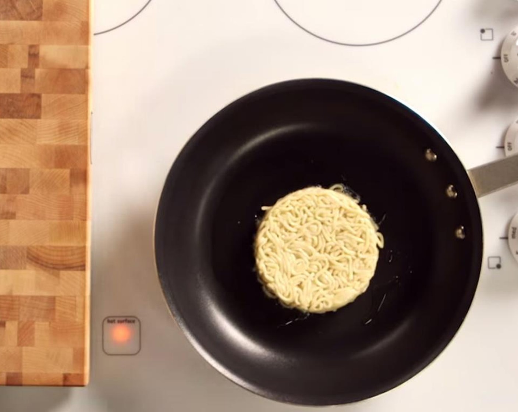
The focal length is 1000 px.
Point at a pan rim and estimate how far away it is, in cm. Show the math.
Position in the image: (295, 398)
Opposite edges: (155, 256), (474, 292)
Span in the image = √((474 - 155)² + (292 - 256)²) = 321 px
Real span ≈ 24.6 cm
Depth = focal length · real span / span in the image = 1000 · 24.6 / 321 = 76.6 cm
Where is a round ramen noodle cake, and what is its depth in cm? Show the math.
Position in the image: (316, 249)
Opposite edges: (268, 295), (364, 206)
Span in the image = √((364 - 268)² + (295 - 206)²) = 131 px
Real span ≈ 10.3 cm
Depth = focal length · real span / span in the image = 1000 · 10.3 / 131 = 78.6 cm
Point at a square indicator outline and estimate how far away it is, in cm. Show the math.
Position in the image: (139, 336)
Opposite edges: (101, 332), (141, 340)
Span in the image = √((141 - 101)² + (340 - 332)²) = 41 px
Real span ≈ 3.2 cm
Depth = focal length · real span / span in the image = 1000 · 3.2 / 41 = 78.0 cm
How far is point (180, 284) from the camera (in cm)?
78.5
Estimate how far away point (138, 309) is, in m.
0.79
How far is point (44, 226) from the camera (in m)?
0.76
